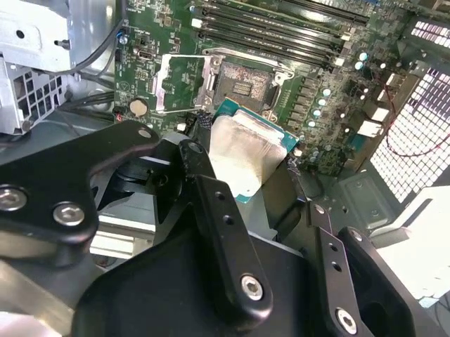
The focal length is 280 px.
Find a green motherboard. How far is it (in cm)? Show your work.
Position in the image: (302, 62)
Edges: (116, 87), (396, 87)
Size in pixels = 396 − 116 = 280 px
Real size ≈ 30.9 cm
Depth = focal length × real size / size in pixels = 280 × 30.9 / 280 = 30.9 cm
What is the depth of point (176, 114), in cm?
33.7
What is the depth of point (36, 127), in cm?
32.4
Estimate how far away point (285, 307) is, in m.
0.069
